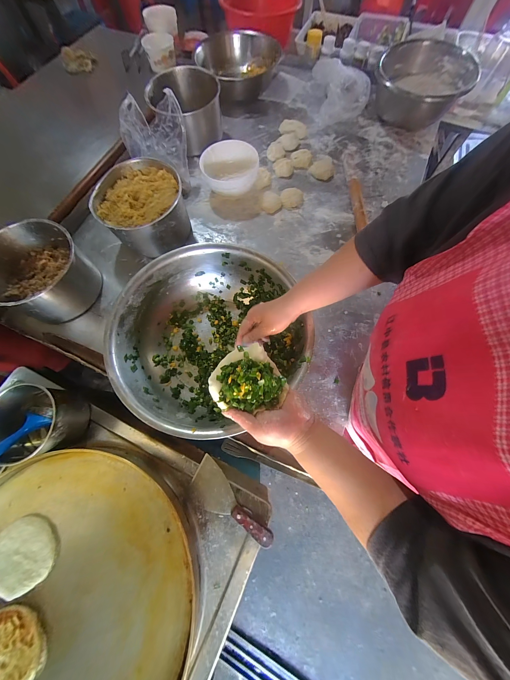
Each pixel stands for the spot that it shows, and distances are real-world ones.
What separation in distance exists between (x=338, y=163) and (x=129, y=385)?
0.85 meters

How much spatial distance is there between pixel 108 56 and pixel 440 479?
61.77 inches

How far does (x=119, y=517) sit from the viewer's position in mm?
469

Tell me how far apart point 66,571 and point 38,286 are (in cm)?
59.8

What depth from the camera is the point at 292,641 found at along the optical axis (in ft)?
3.00

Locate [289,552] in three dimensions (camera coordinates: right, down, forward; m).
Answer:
(0.151, 0.923, 0.999)

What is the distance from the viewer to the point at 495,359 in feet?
0.59

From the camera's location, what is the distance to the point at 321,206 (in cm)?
67.5

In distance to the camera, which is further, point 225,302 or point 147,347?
point 225,302

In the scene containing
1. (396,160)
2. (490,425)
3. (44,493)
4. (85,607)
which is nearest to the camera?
(490,425)

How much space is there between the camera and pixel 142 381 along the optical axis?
45.5 cm

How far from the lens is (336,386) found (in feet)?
1.67

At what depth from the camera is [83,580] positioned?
0.43 metres

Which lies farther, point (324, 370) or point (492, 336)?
point (324, 370)

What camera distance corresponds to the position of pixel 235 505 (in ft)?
1.61

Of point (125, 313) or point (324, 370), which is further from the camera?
point (324, 370)

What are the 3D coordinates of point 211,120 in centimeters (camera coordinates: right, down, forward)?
(-12.9, -64.4, 67.5)

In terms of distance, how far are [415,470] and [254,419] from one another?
0.612ft

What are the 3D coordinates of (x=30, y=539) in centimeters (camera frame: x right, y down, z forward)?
(-43.4, 38.7, 44.6)

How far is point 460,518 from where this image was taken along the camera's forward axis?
197mm

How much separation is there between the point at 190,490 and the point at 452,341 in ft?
1.82

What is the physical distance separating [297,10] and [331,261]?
49.38 inches

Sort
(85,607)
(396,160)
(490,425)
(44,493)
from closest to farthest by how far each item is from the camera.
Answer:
(490,425) → (85,607) → (44,493) → (396,160)
